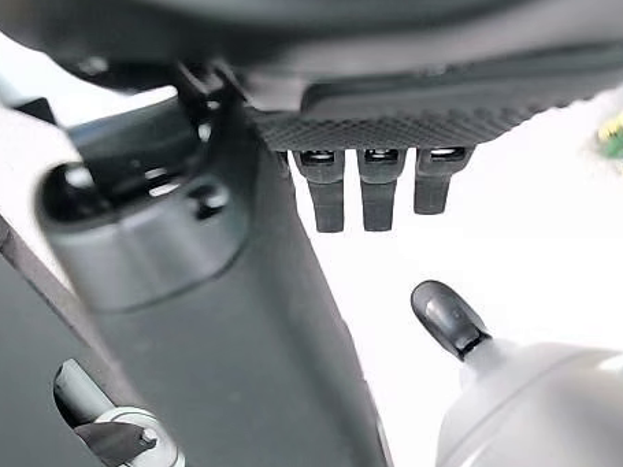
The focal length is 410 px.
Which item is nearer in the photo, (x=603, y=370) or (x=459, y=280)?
(x=603, y=370)

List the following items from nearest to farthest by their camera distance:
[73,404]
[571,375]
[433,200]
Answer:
[571,375], [433,200], [73,404]

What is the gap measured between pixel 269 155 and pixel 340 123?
0.018m

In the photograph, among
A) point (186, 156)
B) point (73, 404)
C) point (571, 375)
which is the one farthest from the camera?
point (73, 404)

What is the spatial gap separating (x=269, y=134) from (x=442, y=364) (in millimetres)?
558

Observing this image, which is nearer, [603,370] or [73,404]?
[603,370]

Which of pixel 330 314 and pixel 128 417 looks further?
pixel 128 417

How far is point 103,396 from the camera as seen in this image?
582 millimetres

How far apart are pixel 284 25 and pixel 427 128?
0.041 m

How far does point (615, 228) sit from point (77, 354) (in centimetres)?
78.1

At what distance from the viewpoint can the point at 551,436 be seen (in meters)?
0.087

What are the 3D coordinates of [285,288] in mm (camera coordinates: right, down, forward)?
(-4, 9, 67)

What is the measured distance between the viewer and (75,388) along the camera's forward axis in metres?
0.562

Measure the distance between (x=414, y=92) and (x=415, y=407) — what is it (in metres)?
0.588

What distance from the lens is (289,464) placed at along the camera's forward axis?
3.04 inches

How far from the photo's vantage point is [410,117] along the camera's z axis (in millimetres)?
76

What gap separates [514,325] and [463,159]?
20.08 inches

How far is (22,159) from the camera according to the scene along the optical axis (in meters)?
0.702

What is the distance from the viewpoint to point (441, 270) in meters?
0.576

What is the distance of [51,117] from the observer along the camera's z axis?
0.198 feet

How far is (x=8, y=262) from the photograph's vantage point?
2.207 feet

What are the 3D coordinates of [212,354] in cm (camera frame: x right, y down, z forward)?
(-1.6, 1.9, 6.4)

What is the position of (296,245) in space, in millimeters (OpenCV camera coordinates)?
(-3, 2, 71)
